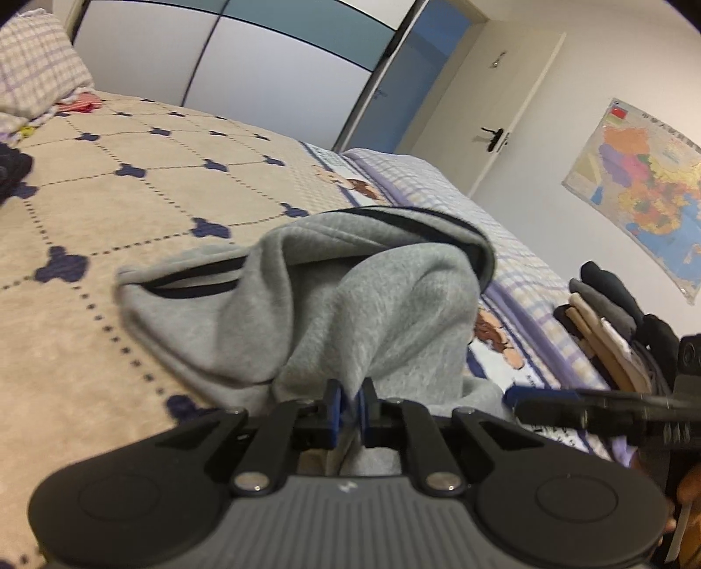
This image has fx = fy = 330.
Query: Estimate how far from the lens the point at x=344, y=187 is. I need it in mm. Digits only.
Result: 847
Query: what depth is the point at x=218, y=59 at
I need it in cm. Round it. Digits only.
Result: 113
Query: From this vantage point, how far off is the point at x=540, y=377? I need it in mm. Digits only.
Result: 492
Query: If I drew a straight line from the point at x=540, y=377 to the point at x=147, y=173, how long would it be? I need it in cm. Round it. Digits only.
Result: 76
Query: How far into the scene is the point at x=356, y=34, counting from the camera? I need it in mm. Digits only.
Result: 1241
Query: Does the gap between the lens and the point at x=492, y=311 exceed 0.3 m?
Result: Yes.
